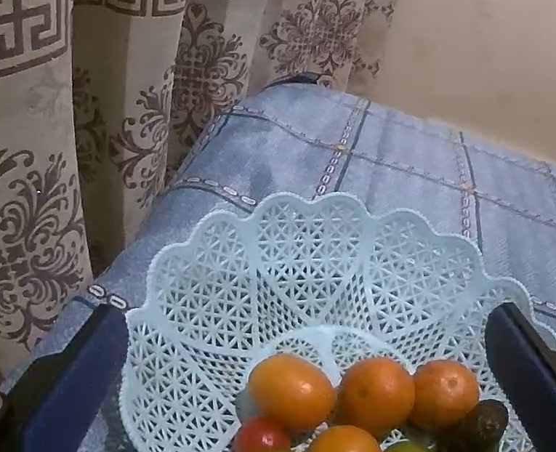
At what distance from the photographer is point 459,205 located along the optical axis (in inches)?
15.08

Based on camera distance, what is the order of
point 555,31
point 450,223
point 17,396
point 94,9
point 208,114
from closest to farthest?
point 17,396
point 94,9
point 450,223
point 208,114
point 555,31

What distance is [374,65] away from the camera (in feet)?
3.66

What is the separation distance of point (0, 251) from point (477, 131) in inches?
46.91

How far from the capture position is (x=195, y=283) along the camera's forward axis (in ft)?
0.75

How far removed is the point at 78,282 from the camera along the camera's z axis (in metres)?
0.26

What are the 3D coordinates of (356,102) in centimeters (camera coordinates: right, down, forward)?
(9.9, -15.6, 54.6)

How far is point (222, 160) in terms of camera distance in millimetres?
373

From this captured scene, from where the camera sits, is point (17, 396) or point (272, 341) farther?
point (272, 341)

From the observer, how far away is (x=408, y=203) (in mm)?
375

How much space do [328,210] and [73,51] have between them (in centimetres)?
20.1

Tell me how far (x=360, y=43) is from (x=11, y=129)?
1.04 metres

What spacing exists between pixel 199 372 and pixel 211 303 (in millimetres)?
39

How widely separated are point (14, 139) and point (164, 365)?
0.400 ft

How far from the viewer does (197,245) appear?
0.23 meters

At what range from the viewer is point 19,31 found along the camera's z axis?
14.7 centimetres

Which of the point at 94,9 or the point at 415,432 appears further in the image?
the point at 94,9

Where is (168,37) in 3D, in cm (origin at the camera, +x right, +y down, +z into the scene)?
(-7.2, -11.9, 26.2)

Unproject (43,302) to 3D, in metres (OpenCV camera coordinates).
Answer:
(-0.136, 0.047, 0.232)

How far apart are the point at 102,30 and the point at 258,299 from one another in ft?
0.64

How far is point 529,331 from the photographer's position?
9.1 cm

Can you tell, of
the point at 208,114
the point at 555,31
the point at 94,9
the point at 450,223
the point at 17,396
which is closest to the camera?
the point at 17,396

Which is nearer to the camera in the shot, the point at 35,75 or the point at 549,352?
the point at 549,352
